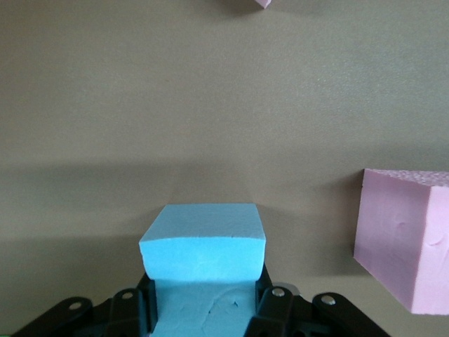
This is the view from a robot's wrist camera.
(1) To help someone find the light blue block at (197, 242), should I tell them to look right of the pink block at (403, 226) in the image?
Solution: no
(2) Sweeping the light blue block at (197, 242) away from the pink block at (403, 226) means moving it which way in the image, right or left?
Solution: left
